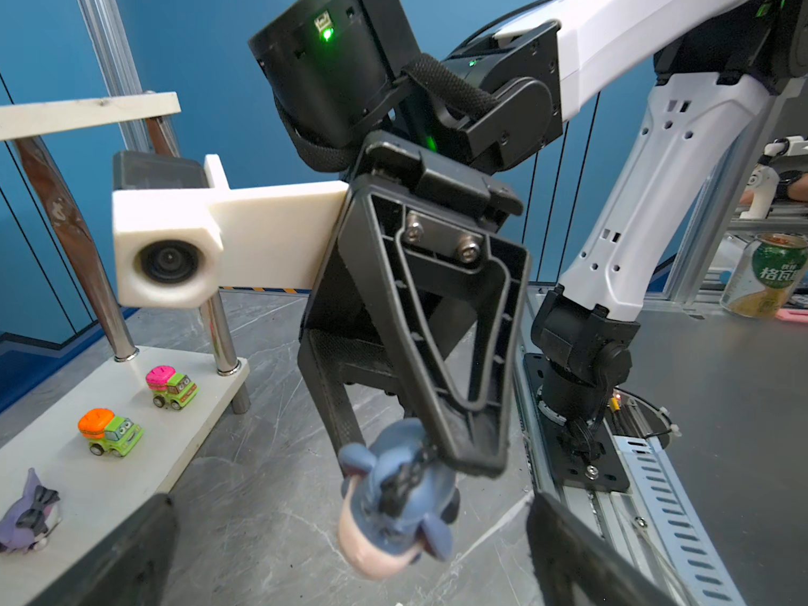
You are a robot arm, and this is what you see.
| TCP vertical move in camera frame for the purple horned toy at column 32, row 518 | down |
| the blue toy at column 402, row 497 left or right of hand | right |
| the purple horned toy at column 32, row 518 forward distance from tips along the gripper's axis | 11 centimetres |
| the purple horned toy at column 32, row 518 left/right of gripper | left |
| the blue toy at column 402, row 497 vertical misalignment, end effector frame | 2 centimetres up |
